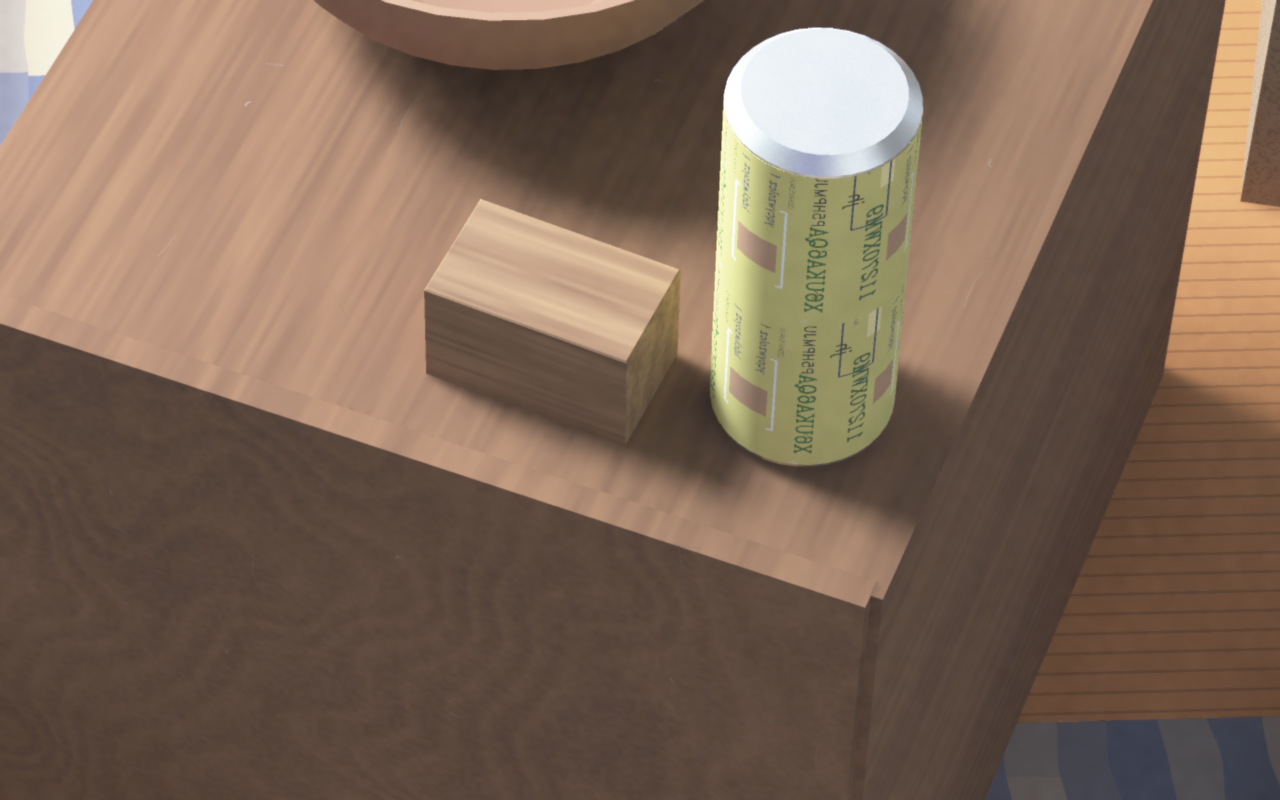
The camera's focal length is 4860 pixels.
How do the can at [813, 244] and point [69, 18] compare, which is closer to the camera?
the can at [813, 244]
For this image, determine the depth of point [106, 289]. Report lengths in cm.
roughly 142 centimeters
So how far away from us is the block at [552, 321] in this picture? Report lengths in cm.
roughly 137 centimeters
the depth at point [593, 736]? Report lengths in cm.
roughly 146 centimeters
the depth at point [331, 614]? Report lengths in cm.
roughly 146 centimeters
Point [331, 614] to point [69, 18], how far? Report lengths in cm.
roughly 54 centimeters
Taking point [629, 420] as the closer one, how much farther is point [24, 754]? Report lengths in cm.
roughly 21 centimeters
